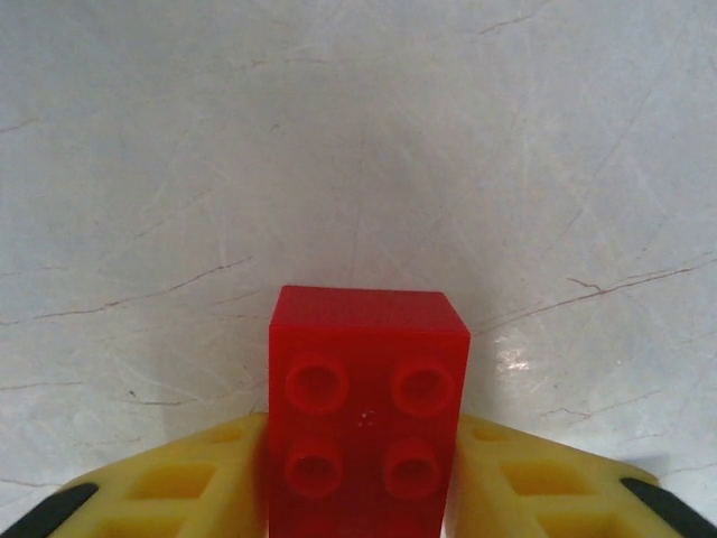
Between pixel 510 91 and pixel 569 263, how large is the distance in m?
0.035

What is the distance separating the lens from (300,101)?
0.248ft

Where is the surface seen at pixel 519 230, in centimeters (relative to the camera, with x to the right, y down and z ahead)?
(3.2, -0.8, 8.3)

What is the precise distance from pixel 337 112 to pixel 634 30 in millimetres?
52

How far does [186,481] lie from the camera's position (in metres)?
0.071

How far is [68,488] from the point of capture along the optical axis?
6.2 centimetres

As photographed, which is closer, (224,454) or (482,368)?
(224,454)

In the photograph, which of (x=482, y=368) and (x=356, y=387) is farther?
(x=482, y=368)

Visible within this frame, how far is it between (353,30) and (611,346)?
0.262ft

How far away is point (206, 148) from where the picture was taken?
0.077 metres

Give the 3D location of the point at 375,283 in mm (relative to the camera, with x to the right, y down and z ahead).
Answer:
(5, 2, 86)

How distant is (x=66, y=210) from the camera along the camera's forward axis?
3.13 inches

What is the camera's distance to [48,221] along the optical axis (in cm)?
8.0

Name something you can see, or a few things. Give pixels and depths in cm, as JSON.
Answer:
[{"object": "red lego", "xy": [368, 415], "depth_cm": 7.2}]

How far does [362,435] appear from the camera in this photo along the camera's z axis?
0.240 feet

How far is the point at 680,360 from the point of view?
0.093 m

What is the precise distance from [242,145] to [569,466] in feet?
0.245
